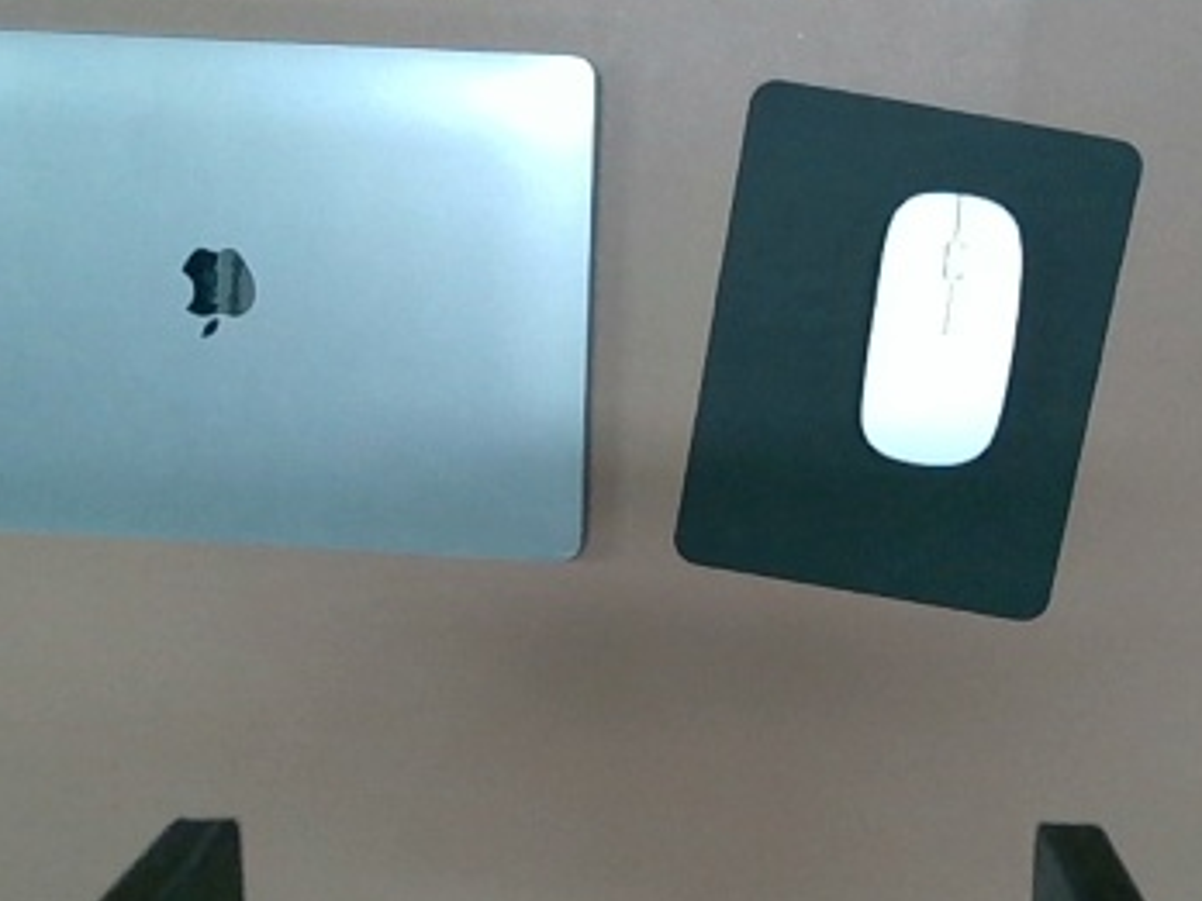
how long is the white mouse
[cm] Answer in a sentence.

I'd say 11.3 cm.

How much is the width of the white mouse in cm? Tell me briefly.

Approximately 6.1 cm.

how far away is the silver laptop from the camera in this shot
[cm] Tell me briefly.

55.6 cm.

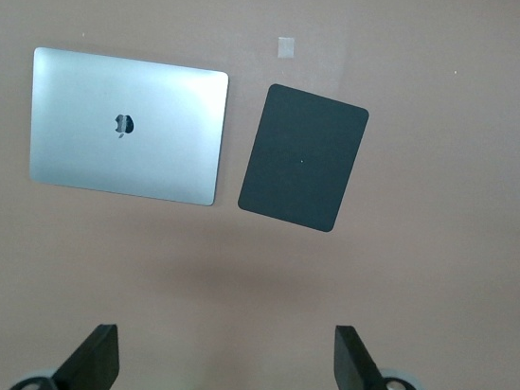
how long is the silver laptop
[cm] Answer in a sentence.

I'd say 30.3 cm.

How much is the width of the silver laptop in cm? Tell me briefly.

Approximately 21.2 cm.

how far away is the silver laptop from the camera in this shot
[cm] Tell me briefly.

57.8 cm.

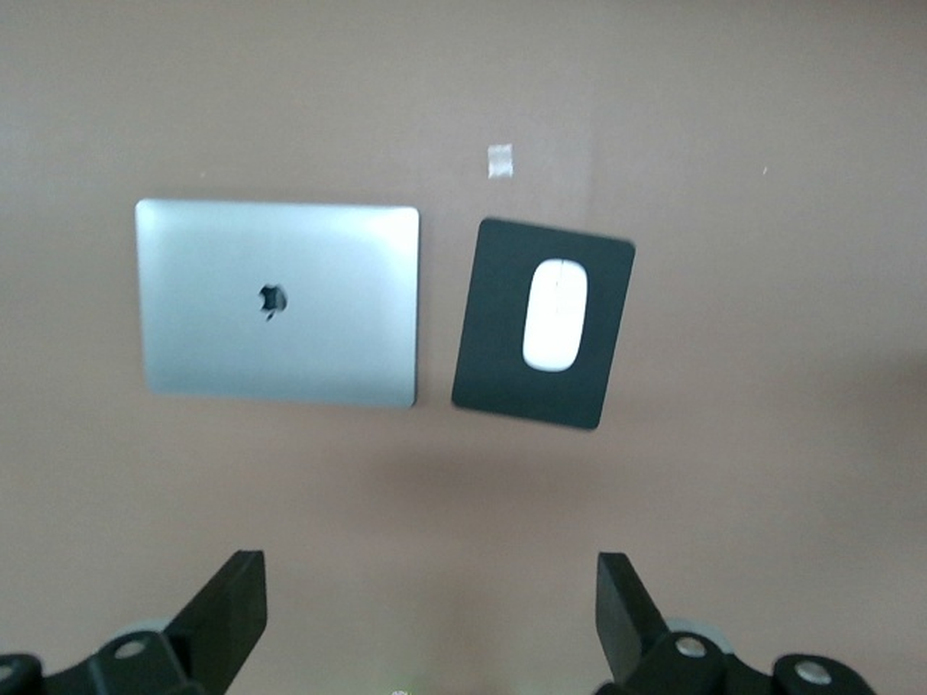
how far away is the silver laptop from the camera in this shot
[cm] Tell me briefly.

60.0 cm.

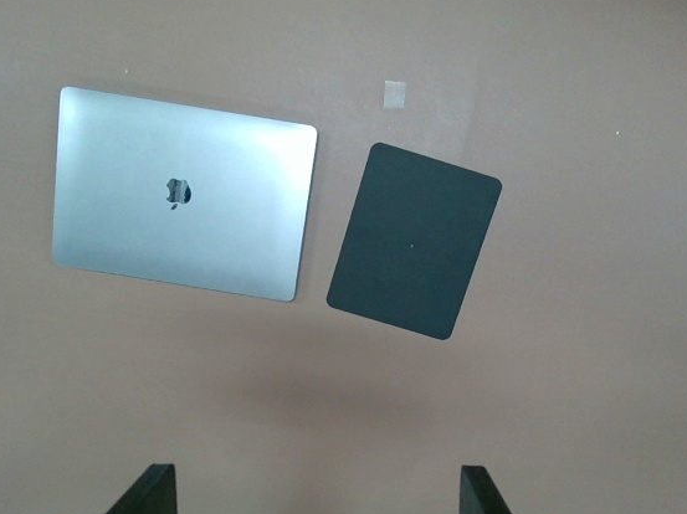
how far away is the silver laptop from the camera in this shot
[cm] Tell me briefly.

57.3 cm.

